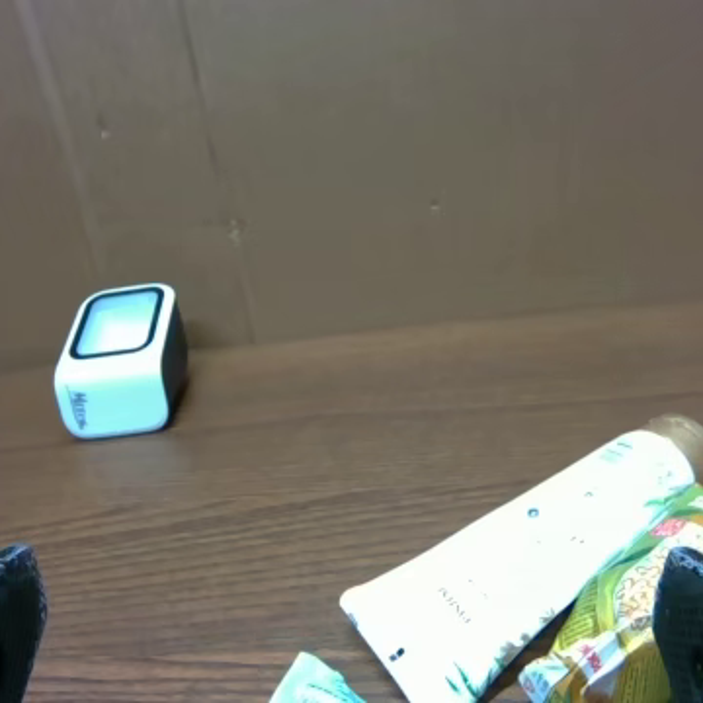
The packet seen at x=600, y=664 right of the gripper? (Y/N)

Y

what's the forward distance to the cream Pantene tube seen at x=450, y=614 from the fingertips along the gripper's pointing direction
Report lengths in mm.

139 millimeters

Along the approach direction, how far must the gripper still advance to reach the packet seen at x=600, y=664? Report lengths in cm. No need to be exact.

9 centimeters

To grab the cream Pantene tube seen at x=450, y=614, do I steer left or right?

Right

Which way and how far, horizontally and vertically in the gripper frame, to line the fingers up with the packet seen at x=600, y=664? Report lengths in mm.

Right 92 millimeters / down 127 millimeters

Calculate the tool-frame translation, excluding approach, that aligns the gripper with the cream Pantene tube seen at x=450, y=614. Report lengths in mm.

Right 46 millimeters / down 157 millimeters

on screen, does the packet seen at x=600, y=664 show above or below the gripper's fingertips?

Below

